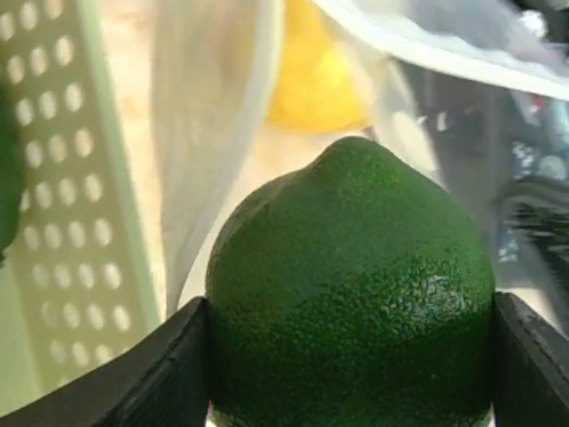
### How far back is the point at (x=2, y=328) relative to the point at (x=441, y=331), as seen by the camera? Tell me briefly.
16.0 cm farther.

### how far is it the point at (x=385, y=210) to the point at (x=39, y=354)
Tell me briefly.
Straight line: 20.4 cm.

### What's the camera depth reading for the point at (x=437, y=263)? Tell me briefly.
12.3 cm from the camera.

